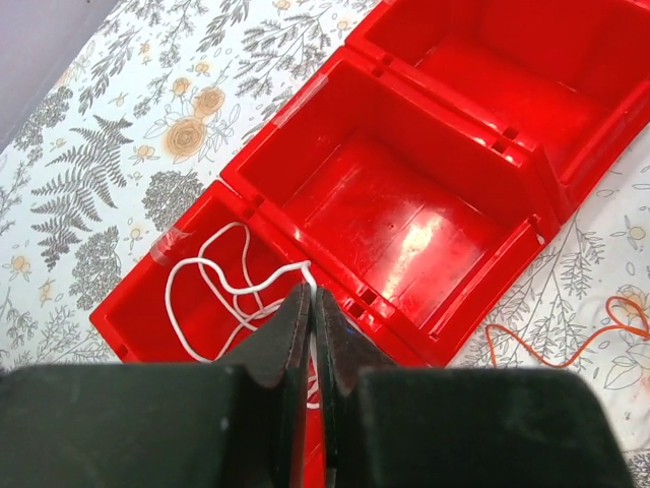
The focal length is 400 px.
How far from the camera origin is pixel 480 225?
0.937 ft

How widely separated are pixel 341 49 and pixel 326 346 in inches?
8.87

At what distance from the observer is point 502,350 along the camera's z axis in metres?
0.27

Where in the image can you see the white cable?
(208, 272)

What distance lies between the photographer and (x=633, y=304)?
0.839 ft

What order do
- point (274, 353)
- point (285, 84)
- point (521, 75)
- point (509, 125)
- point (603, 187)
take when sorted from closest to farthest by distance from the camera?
point (274, 353) → point (509, 125) → point (603, 187) → point (521, 75) → point (285, 84)

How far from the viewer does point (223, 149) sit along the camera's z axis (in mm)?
352

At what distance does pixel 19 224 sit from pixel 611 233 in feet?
1.64

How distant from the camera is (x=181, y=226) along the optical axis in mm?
250

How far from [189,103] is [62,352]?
24.7 centimetres

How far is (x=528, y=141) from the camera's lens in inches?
8.60

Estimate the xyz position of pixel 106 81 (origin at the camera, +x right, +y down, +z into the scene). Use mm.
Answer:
(-216, -170, 404)

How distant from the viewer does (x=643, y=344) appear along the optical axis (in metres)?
0.25

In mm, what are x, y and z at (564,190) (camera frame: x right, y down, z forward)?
(149, -34, 238)

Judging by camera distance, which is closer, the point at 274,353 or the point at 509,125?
the point at 274,353

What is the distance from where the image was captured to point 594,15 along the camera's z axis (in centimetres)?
24.7

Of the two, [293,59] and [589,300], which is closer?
[589,300]

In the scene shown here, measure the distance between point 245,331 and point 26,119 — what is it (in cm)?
33.8
